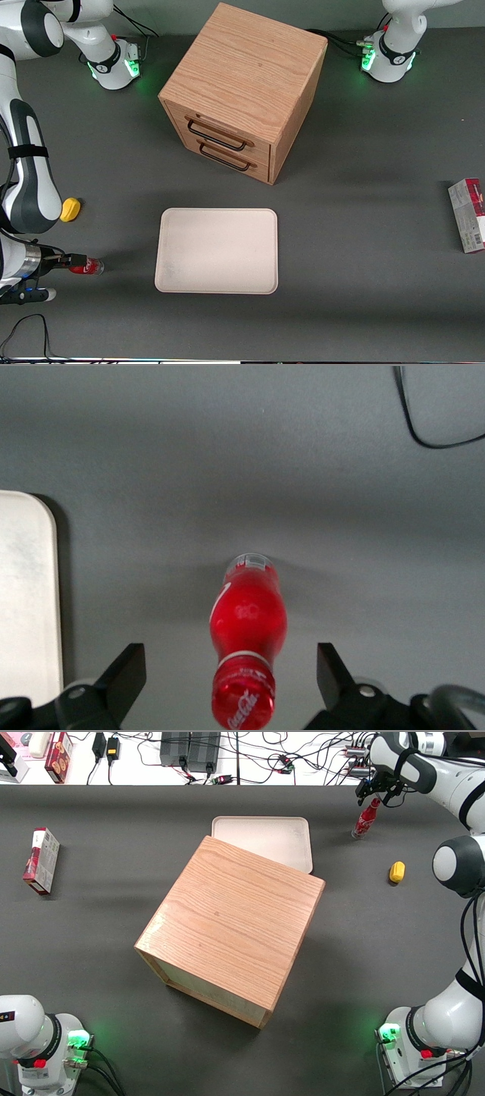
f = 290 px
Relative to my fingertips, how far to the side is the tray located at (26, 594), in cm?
21.8 left
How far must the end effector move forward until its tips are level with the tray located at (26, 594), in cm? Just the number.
14.3
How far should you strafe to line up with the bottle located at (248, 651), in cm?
1.1 right
